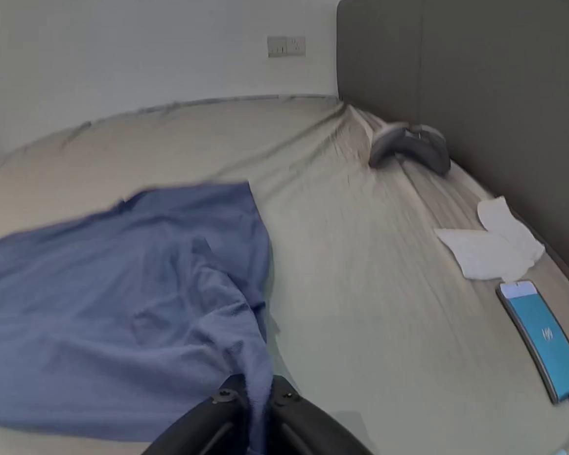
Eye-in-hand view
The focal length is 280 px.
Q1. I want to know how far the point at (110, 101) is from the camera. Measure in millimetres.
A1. 1138 millimetres

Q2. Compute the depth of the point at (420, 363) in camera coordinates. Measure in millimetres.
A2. 206 millimetres

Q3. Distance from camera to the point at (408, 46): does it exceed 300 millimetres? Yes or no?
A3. yes

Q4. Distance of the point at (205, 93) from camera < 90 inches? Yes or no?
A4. yes

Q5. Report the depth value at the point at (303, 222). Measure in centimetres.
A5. 37.3 centimetres

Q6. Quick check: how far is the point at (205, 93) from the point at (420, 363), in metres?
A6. 1.373 metres

